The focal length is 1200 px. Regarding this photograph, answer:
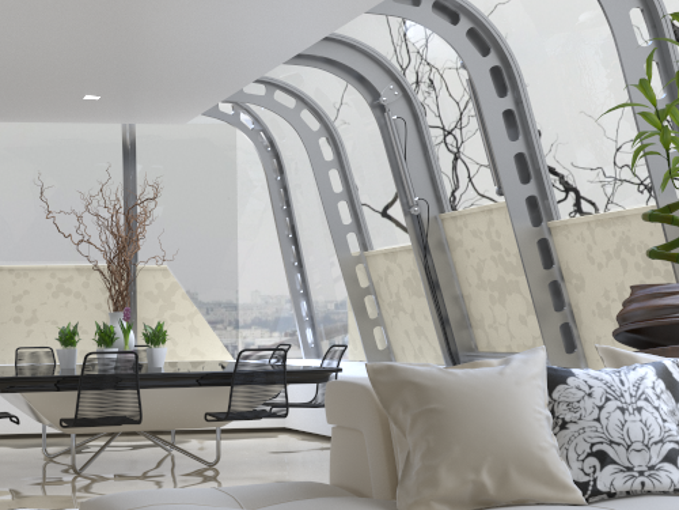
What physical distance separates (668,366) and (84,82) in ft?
19.9

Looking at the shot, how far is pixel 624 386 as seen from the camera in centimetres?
390

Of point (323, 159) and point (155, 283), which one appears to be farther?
point (155, 283)

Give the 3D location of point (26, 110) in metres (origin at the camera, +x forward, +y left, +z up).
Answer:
(10.19, 2.62, 1.20)

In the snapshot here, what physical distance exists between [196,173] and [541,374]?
8728 millimetres

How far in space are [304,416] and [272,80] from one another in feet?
10.7

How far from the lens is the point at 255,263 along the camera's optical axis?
12.5 meters

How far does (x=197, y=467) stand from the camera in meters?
9.13

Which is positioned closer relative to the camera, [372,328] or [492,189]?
[492,189]

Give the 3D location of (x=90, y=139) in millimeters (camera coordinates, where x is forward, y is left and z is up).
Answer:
(11956, 2454, 1132)

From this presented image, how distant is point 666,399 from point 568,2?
3847 millimetres

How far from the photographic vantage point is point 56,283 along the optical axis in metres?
12.2

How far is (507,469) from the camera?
360cm

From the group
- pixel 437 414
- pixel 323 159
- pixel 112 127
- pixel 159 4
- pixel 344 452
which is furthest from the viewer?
pixel 112 127

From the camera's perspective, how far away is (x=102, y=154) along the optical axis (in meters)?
12.1

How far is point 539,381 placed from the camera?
12.6 ft

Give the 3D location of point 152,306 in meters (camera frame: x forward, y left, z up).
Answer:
(12.41, 1.92, -0.53)

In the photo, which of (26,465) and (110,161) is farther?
(110,161)

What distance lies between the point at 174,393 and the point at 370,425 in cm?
460

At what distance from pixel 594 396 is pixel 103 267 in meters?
8.97

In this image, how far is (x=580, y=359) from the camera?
8.15 metres

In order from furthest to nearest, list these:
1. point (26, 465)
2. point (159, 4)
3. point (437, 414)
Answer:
point (26, 465), point (159, 4), point (437, 414)

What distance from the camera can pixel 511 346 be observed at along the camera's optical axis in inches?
353
